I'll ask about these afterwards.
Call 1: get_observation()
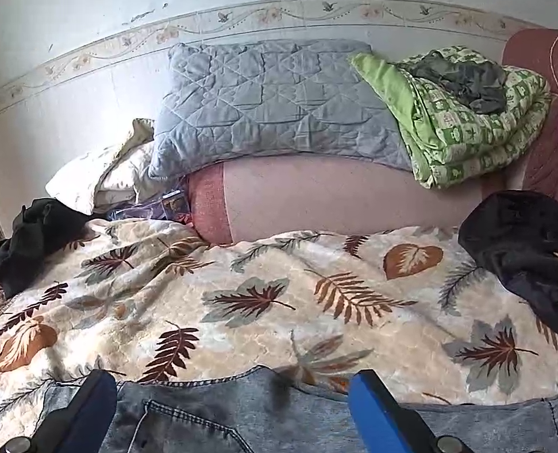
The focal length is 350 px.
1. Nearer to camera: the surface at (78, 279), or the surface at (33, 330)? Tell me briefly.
Should be the surface at (33, 330).
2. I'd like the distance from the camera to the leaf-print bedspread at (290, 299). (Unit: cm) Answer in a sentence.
I'd estimate 56 cm.
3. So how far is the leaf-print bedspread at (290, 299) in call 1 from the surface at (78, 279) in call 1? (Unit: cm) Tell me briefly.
Somewhere around 44 cm.
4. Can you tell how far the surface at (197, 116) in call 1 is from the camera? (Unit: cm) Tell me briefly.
75 cm or so.
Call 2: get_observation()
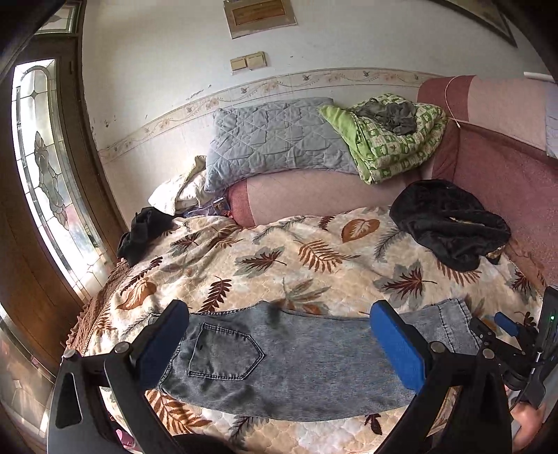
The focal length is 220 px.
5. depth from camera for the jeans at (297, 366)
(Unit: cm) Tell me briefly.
About 31 cm.
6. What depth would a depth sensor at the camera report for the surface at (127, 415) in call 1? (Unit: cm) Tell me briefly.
Approximately 30 cm.
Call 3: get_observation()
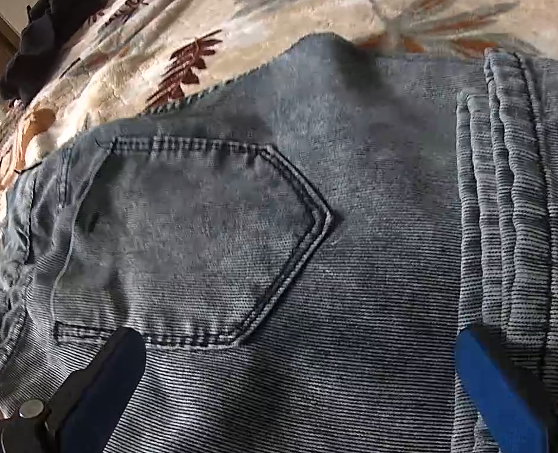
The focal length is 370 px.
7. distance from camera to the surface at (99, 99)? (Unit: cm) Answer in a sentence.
The depth is 32 cm.
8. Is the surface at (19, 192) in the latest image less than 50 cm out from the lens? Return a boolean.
true
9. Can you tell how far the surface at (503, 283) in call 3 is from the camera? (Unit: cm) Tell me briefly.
10 cm, roughly.
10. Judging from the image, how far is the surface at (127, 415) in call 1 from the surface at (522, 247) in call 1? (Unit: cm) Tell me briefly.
Roughly 67 cm in a straight line.
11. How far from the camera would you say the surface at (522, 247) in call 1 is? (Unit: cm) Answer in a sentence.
It's 53 cm away.
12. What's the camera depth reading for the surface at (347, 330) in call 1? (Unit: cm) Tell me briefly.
48 cm, roughly.
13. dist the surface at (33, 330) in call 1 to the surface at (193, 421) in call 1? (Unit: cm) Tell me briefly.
Estimated: 35 cm.
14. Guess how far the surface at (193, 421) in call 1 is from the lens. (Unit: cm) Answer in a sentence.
It's about 32 cm away.
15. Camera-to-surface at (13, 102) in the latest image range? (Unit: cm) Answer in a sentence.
Its depth is about 63 cm.
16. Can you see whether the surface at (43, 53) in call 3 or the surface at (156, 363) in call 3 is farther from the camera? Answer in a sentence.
The surface at (43, 53) in call 3 is further.
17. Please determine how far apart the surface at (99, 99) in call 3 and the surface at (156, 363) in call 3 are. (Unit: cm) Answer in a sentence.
I get 29 cm.
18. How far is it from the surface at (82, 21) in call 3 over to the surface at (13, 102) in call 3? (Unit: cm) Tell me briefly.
Around 24 cm, point to point.
